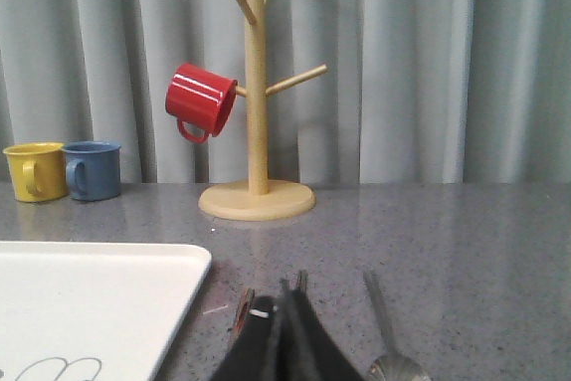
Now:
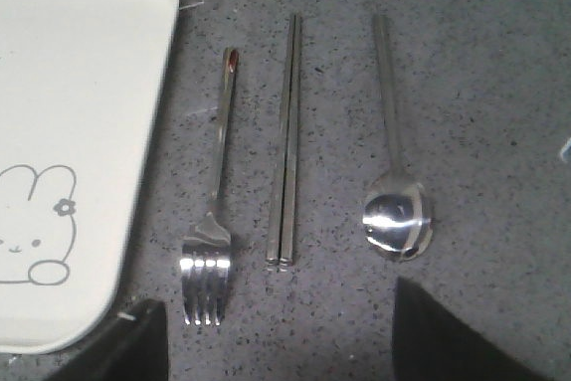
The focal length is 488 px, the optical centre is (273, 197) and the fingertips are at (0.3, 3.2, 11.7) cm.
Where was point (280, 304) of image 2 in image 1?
out of view
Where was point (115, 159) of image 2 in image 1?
[140, 354]
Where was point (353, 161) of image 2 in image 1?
[355, 358]
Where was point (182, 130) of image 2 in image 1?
[202, 337]
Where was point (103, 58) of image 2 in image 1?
[144, 293]
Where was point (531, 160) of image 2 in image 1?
[520, 359]
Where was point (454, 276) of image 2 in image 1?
out of view
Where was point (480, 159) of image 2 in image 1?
[472, 358]
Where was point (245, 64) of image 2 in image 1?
[259, 298]
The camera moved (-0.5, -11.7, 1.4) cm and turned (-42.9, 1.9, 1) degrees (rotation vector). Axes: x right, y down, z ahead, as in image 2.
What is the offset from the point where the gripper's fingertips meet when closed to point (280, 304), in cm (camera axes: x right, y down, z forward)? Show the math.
Match in image 1: out of view, so can't triangulate
Estimated depth: about 24.1 cm
Right of the camera = (x - centre x) * depth / focal length = (280 - 273) * 24.1 / 488 = 0.3 cm
Down from the camera = (y - centre y) * depth / focal length = (304 - 197) * 24.1 / 488 = 5.3 cm
From the fingertips = (right, down, depth) - fingertips = (0.3, 5.3, 24.1) - (0.3, 3.2, 11.7) = (0.0, 2.1, 12.4) cm
Between the fingers? no
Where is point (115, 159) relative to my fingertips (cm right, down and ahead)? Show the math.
Match in image 1: (140, 354)
Lens distortion: small
Corrected for the turn = (140, 354) rotated by (42.9, -1.9, -1) degrees = (114, -29)
Parallax in y = -29 - 159 = -188 px
Pixels from centre = -29 - 197 = -226 px
Depth = (focal length * move down - pixels from centre * move ahead) / parallax = (488 * (-11.7) - (-226) * 1.4) / (-188) = (-5709.6 - (-316.4)) / (-188) = -5393.2 / (-188) = 28.7 cm
Right of the camera = (x - centre x) * depth / focal length = (115 - 273) * 28.7 / 488 = -9.3 cm
Down from the camera = (y - centre y) * depth / focal length = (159 - 197) * 28.7 / 488 = -2.2 cm
From the fingertips = (right, down, depth) - fingertips = (-9.3, -2.2, 28.7) - (0.3, 3.2, 11.7) = (-9.6, -5.4, 17.0) cm
Between the fingers? no
